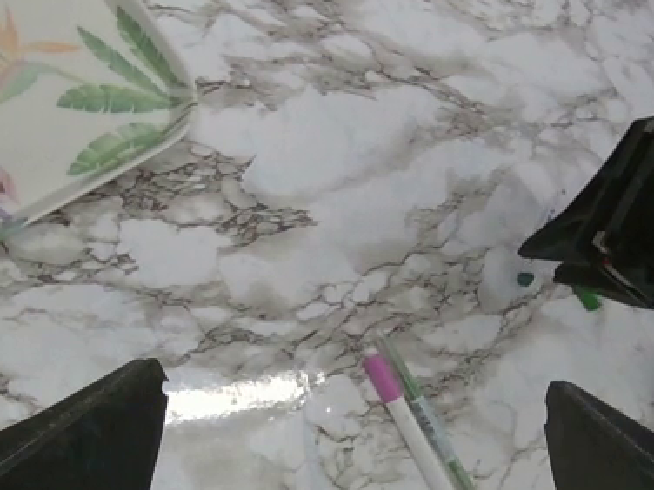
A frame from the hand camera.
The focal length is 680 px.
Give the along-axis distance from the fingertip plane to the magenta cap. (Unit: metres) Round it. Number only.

0.17

